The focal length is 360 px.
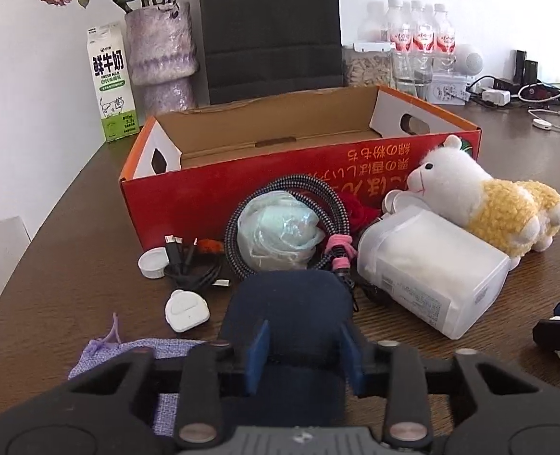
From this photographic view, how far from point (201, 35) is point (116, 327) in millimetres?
600

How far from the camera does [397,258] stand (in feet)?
0.678

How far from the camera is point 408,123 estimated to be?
0.425 m

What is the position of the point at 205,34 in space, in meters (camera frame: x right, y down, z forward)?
(-0.139, -0.346, 0.571)

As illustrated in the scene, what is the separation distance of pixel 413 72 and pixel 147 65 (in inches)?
20.07

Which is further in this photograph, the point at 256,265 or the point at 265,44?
the point at 265,44

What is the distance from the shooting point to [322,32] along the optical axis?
0.592 m

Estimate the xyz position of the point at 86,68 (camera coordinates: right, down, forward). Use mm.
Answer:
(-425, -345, 644)

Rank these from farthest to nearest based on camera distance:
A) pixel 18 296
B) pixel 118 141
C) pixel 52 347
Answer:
pixel 118 141
pixel 18 296
pixel 52 347

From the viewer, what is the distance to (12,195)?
0.748m

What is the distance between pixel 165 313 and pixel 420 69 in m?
0.665

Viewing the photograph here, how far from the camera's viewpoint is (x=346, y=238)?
0.237m

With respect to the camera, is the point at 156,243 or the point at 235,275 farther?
the point at 156,243

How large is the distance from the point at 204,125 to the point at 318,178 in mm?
242

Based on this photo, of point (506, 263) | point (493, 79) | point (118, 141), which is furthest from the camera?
point (493, 79)

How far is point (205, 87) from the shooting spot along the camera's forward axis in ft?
2.237

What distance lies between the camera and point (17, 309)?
0.249m

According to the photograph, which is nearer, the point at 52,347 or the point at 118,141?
the point at 52,347

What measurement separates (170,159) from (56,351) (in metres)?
0.268

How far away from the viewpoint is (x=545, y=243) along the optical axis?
23.6cm

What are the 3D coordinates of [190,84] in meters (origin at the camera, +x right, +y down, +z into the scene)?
(-0.176, -0.276, 0.643)

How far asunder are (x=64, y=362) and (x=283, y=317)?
0.545ft

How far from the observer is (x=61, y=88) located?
0.652 meters
